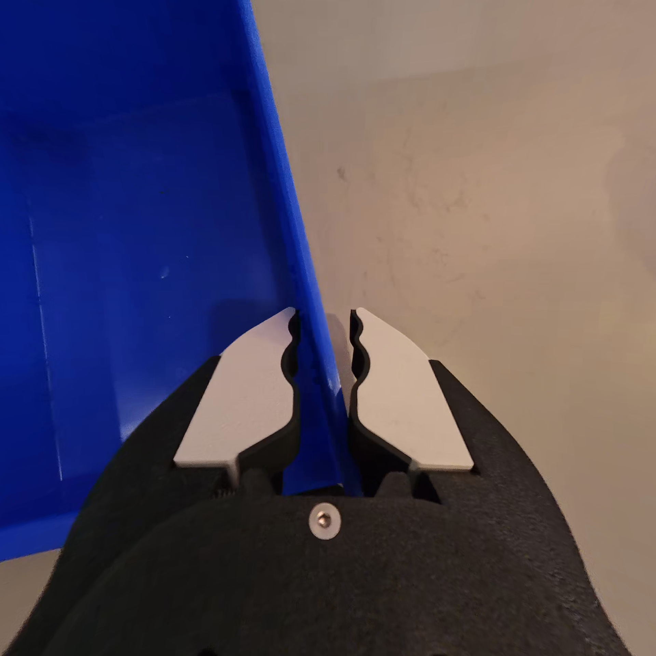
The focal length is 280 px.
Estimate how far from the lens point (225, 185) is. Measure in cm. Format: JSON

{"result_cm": 21}

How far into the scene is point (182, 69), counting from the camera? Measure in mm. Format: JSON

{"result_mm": 192}

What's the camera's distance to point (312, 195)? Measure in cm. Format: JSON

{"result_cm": 21}

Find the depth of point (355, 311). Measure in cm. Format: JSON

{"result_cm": 12}

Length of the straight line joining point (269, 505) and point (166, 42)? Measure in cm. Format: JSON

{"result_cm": 26}

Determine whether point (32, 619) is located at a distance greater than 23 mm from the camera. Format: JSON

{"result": true}

